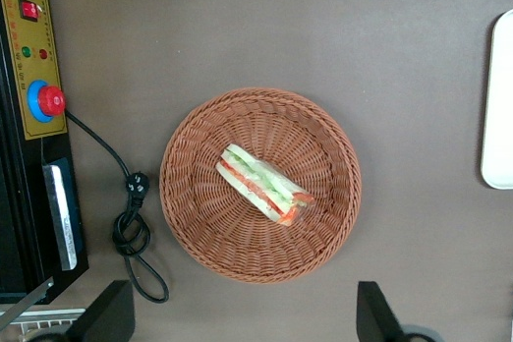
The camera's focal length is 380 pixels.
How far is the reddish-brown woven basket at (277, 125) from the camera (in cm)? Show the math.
Real span ≈ 28.9 cm
Edges: (160, 185), (361, 185)
Span in the image = 361 − 160 = 201 px
Distance = focal length × real span / span in the image = 380 × 28.9 / 201 = 54.6 cm
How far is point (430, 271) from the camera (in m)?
0.63
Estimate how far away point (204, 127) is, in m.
0.56
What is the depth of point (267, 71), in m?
0.57
